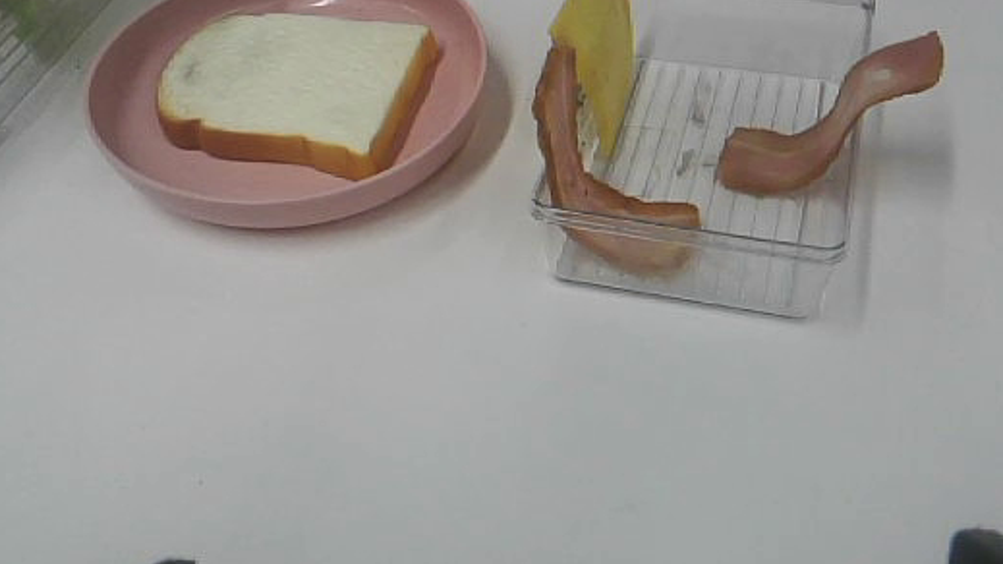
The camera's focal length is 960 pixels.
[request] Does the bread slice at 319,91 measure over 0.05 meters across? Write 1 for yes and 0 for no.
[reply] 1
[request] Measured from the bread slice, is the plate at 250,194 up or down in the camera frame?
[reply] down
